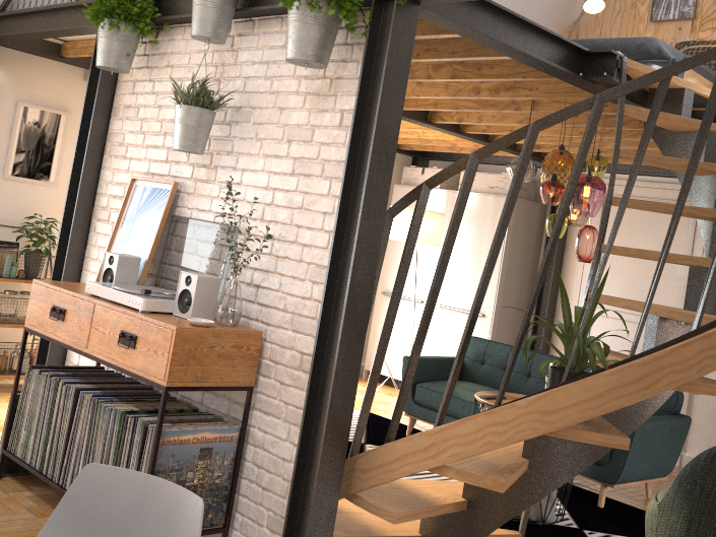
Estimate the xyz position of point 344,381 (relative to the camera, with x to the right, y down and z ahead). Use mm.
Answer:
(-48, 421, 3441)

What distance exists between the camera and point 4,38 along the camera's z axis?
6.05 metres

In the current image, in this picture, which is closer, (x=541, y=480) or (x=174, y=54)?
(x=541, y=480)

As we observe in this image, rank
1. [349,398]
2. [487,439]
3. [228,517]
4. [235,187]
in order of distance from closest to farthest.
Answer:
[487,439] → [349,398] → [228,517] → [235,187]

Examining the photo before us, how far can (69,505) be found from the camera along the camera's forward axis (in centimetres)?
193

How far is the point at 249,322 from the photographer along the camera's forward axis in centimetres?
394

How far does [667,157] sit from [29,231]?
14.9ft

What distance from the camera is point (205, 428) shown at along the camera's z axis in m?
3.72

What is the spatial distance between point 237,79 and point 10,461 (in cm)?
215

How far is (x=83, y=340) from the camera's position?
4011 millimetres

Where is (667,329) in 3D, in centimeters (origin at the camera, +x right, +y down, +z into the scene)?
(125, 25, 363)

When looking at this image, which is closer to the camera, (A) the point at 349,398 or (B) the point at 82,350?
(A) the point at 349,398

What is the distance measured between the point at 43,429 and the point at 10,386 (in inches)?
96.0

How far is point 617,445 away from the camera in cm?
313

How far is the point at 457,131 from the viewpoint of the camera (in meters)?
7.15

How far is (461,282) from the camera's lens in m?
8.44

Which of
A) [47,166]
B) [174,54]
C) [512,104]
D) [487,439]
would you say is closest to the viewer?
[487,439]

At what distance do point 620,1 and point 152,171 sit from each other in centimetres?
527

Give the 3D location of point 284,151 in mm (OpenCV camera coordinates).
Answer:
(-317, -507, 3888)

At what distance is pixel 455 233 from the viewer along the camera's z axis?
3413 millimetres

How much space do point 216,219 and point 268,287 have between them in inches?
20.3

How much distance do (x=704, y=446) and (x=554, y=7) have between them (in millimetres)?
4053

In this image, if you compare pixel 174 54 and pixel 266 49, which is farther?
pixel 174 54
